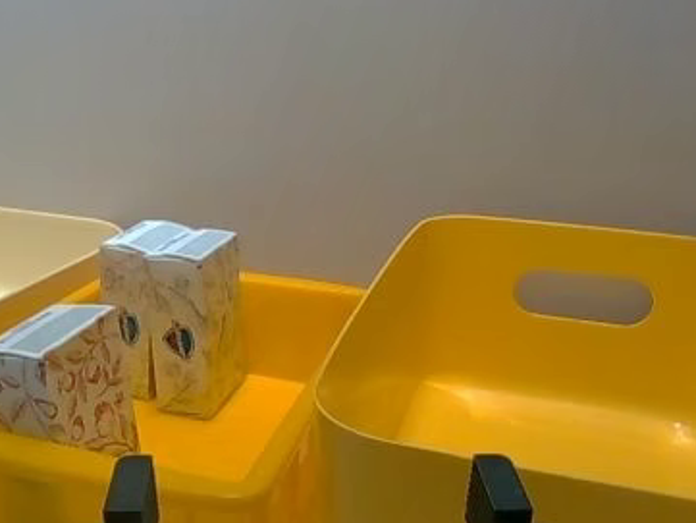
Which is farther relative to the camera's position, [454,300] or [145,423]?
[454,300]

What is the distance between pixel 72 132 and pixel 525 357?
1.212 ft

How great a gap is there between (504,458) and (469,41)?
35.9cm

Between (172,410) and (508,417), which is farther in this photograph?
(508,417)

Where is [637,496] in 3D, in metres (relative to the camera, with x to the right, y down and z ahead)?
(0.075, 0.061, 0.200)

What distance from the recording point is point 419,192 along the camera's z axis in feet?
1.69

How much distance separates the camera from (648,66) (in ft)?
1.51

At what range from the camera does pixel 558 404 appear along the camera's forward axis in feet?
1.63

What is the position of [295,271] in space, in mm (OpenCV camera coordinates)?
(-39, 8, 552)

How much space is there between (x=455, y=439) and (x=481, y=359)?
0.07 m

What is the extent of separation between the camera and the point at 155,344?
1.429 ft

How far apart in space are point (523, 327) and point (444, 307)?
51 mm

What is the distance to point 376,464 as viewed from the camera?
0.22 metres

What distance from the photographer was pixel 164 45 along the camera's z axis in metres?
0.53

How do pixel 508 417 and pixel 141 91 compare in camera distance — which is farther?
pixel 141 91

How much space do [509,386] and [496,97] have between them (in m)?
0.18

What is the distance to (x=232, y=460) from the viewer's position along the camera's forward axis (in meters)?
0.41

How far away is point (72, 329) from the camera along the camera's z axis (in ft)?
1.01

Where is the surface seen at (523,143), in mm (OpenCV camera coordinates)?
(107, -71, 490)

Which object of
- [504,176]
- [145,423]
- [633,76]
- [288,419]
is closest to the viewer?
[288,419]

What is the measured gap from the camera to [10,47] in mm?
565

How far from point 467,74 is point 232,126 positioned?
0.16 m

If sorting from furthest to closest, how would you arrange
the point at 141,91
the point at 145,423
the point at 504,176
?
the point at 141,91
the point at 504,176
the point at 145,423
